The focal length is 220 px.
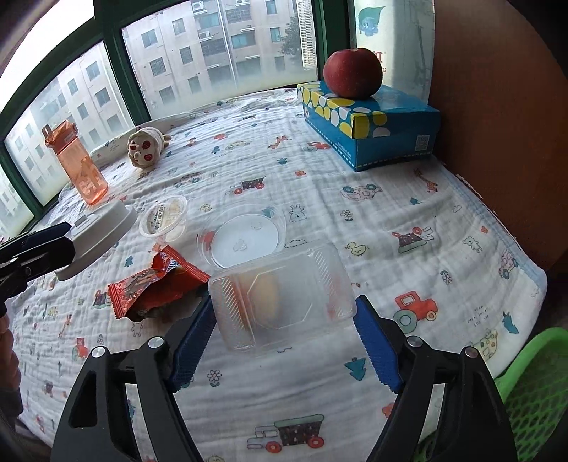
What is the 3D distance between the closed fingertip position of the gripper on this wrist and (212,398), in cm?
10.4

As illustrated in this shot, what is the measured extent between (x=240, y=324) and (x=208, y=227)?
0.17m

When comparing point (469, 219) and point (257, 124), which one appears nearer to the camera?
point (469, 219)

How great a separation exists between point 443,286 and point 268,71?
710 millimetres

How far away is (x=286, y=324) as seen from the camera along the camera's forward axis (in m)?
0.11

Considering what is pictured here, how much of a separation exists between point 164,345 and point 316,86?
1.384 feet

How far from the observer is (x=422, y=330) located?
0.14m

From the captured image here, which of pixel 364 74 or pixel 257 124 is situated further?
pixel 257 124

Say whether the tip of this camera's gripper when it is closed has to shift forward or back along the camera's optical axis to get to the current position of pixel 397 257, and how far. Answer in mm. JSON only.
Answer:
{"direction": "forward", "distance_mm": 59}

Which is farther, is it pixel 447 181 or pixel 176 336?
pixel 447 181

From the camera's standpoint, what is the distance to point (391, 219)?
218mm

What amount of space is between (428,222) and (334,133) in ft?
0.60

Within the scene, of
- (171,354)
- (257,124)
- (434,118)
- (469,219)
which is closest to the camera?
(171,354)

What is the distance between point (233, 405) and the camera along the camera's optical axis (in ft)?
0.42

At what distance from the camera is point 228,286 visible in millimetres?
112

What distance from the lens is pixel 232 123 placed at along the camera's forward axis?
0.46m

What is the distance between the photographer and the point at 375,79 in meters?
0.22

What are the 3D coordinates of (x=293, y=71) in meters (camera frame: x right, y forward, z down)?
(0.033, 0.550, -0.551)

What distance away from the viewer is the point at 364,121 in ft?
0.70

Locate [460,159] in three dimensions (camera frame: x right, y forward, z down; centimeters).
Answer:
(26.3, 22.7, -12.3)

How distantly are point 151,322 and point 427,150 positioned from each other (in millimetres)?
433

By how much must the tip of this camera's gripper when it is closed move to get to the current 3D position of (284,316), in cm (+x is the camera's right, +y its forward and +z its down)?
(-0.1, -2.1, 0.2)

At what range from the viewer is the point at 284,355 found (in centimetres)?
15.2

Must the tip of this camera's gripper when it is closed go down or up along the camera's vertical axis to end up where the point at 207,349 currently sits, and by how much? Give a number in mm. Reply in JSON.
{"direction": "down", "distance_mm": 55}

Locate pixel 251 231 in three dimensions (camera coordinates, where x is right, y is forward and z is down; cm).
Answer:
(-3.5, 23.7, -1.2)

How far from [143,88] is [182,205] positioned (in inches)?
20.49

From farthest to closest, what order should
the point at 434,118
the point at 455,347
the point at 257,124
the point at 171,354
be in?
the point at 257,124 > the point at 434,118 > the point at 455,347 > the point at 171,354
